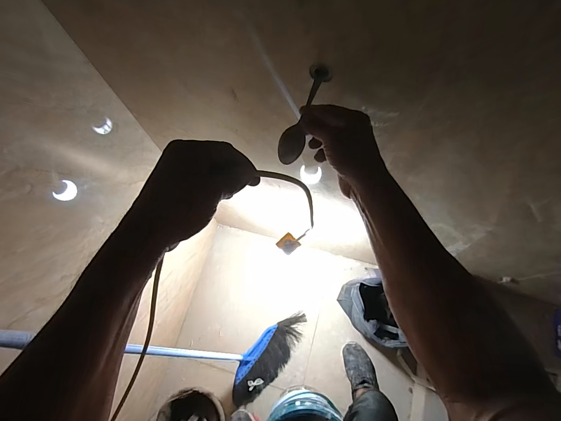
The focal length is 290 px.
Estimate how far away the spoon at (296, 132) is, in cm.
42.2
